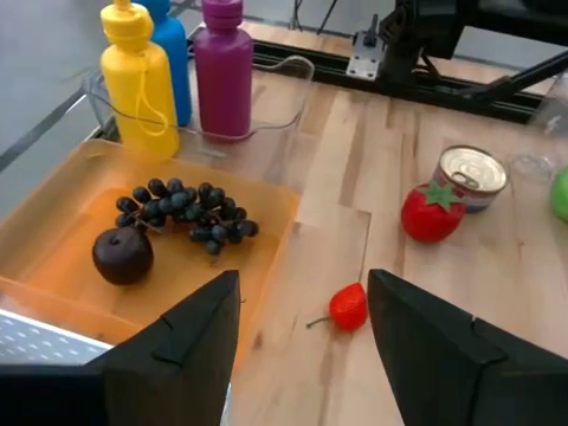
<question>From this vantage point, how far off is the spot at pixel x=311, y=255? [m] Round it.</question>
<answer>Somewhere near 0.43 m.</answer>
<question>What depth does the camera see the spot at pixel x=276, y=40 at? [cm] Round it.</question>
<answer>The depth is 75 cm.</answer>
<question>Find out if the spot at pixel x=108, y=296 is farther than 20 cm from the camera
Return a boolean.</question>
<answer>true</answer>
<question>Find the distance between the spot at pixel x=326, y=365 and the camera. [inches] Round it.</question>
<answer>The camera is 14 in from the spot at pixel x=326, y=365.</answer>
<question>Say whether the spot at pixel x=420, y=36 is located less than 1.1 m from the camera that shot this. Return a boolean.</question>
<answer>true</answer>
